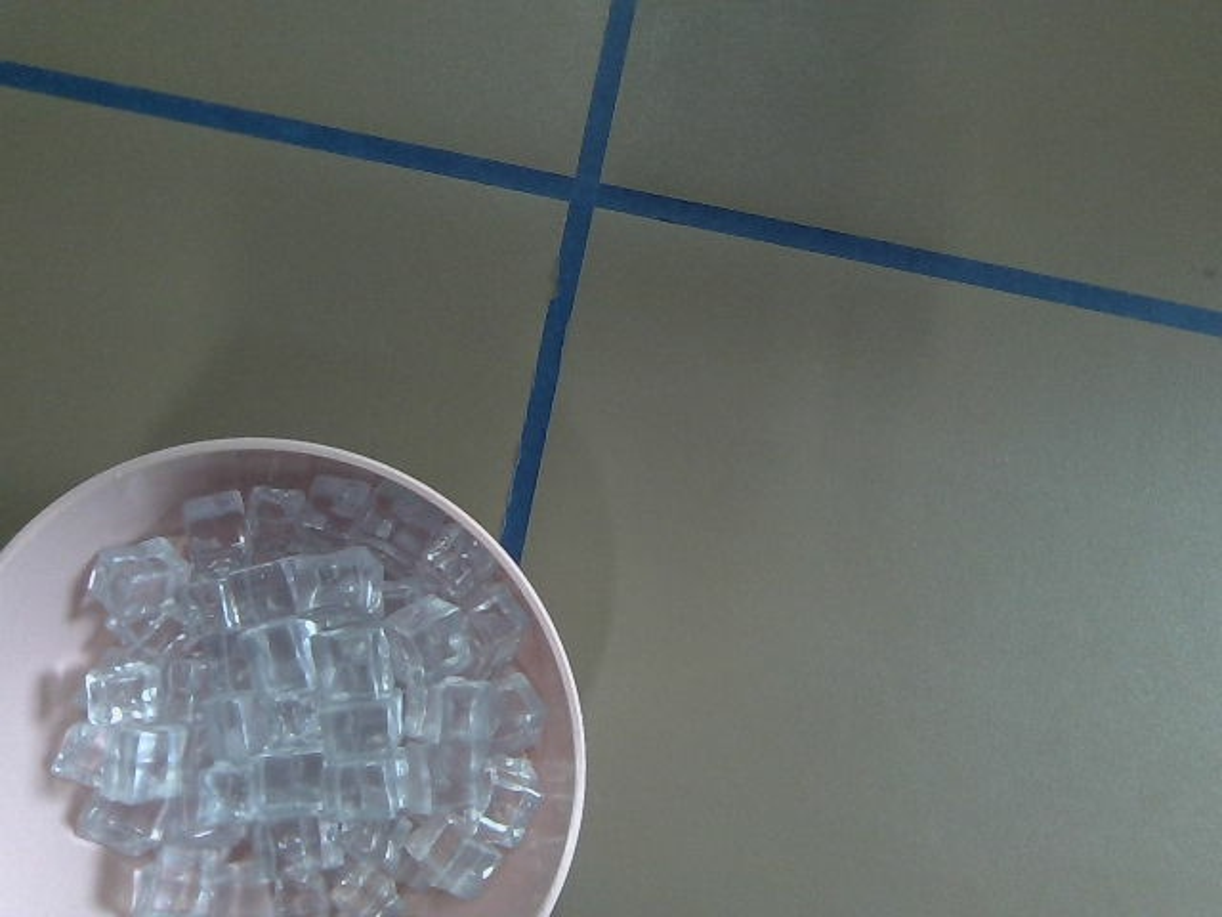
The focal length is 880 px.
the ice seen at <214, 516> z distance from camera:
31 cm.
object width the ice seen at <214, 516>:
2 cm.
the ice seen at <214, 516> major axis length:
3 cm.
